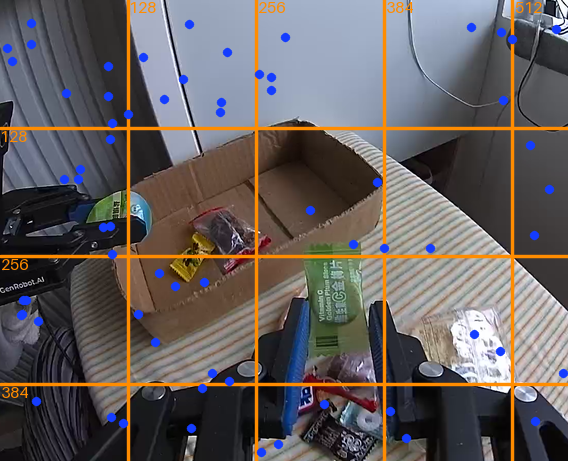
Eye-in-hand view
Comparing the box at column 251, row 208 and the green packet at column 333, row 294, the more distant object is the box.
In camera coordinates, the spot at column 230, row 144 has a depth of 36.5 cm.
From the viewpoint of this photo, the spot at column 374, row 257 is 30.8 cm away.
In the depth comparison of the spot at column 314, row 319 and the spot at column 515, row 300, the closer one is the spot at column 314, row 319.
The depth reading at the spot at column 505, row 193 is 60.6 cm.
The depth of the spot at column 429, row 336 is 20.9 cm.
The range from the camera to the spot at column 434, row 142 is 61.8 cm.
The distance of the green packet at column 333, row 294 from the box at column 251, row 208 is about 25.1 cm.
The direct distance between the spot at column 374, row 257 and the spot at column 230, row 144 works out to 21.0 cm.
